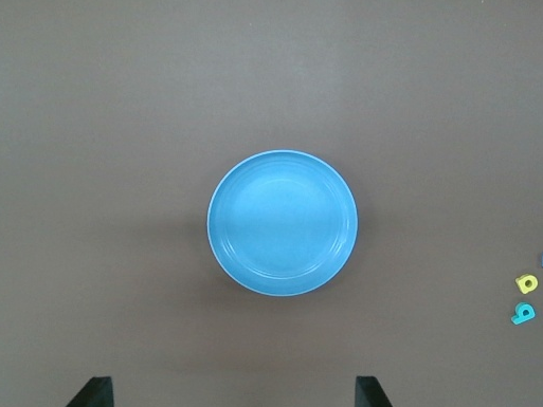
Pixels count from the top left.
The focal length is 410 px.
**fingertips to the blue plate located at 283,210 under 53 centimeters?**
Yes

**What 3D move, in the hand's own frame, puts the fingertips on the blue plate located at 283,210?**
3.9 centimeters to the right, then 5.5 centimeters up, then 39.7 centimeters forward

